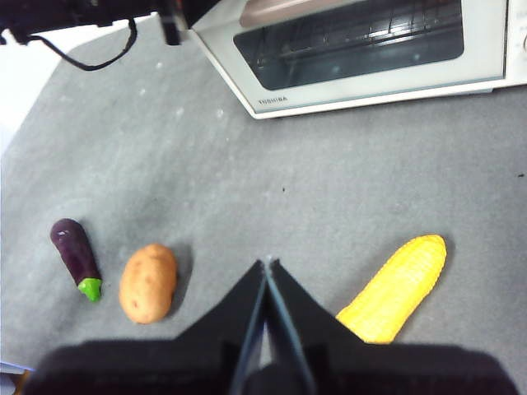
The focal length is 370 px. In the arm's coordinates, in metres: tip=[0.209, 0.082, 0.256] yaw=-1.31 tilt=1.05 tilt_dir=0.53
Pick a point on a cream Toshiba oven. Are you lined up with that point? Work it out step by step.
Cream Toshiba oven: at (362, 49)
Spot straight below the gripper: (385, 382)
Offset right in the picture ≈ 0.045 m, after correcting for the viewing angle (in raw pixels, the point is left of the landing spot)
Offset up in the picture ≈ 0.285 m
Picture right, in the arm's axes = (cos(yaw), sin(yaw)) = (cos(-1.31), sin(-1.31)) = (0.258, -0.966)
Picture up, in the arm's axes = (-sin(yaw), cos(yaw)) = (0.966, 0.258)
Move = offset right · picture right + offset up · picture up = 0.045 · (0.258, -0.966) + 0.285 · (0.966, 0.258) = (0.287, 0.030) m
Goal = tip + move = (0.209, 0.082) + (0.287, 0.030) = (0.496, 0.112) m
Length of the move = √(0.287² + 0.030²) = 0.289 m
Lined up (within 0.02 m)? 0.289 ≥ 0.02, so no
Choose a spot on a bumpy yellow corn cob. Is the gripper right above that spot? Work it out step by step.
Bumpy yellow corn cob: at (395, 288)
Spot straight below the gripper: (385, 382)
Offset right in the picture ≈ 0.028 m
Offset up in the picture ≈ 0.061 m
Picture right, in the arm's axes = (cos(yaw), sin(yaw)) = (cos(-1.31), sin(-1.31)) = (0.258, -0.966)
Picture up, in the arm's axes = (-sin(yaw), cos(yaw)) = (0.966, 0.258)
Move = offset right · picture right + offset up · picture up = 0.028 · (0.258, -0.966) + 0.061 · (0.966, 0.258) = (0.066, -0.011) m
Goal = tip + move = (0.209, 0.082) + (0.066, -0.011) = (0.275, 0.071) m
Length of the move = √(0.066² + (-0.011)²) = 0.067 m
Lined up (within 0.02 m)? 0.067 ≥ 0.02, so no
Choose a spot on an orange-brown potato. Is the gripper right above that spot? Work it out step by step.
Orange-brown potato: at (149, 282)
Spot straight below the gripper: (385, 382)
Offset right in the picture ≈ -0.235 m
Offset up in the picture ≈ 0.107 m
Picture right, in the arm's axes = (cos(yaw), sin(yaw)) = (cos(-1.31), sin(-1.31)) = (0.258, -0.966)
Picture up, in the arm's axes = (-sin(yaw), cos(yaw)) = (0.966, 0.258)
Move = offset right · picture right + offset up · picture up = -0.235 · (0.258, -0.966) + 0.107 · (0.966, 0.258) = (0.043, 0.255) m
Goal = tip + move = (0.209, 0.082) + (0.043, 0.255) = (0.252, 0.337) m
Length of the move = √(0.043² + 0.255²) = 0.259 m
Lined up (within 0.02 m)? 0.259 ≥ 0.02, so no
